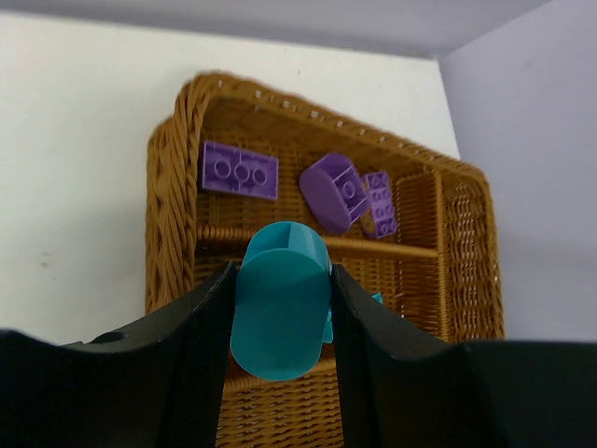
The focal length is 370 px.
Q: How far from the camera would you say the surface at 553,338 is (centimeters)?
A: 53.6cm.
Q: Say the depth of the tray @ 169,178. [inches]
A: 7.7in.
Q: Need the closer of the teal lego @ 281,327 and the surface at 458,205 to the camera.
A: The teal lego @ 281,327.
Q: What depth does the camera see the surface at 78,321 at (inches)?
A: 8.2in.
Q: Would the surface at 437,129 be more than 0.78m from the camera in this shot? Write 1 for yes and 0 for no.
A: 0
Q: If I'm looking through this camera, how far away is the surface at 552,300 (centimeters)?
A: 52.4cm.
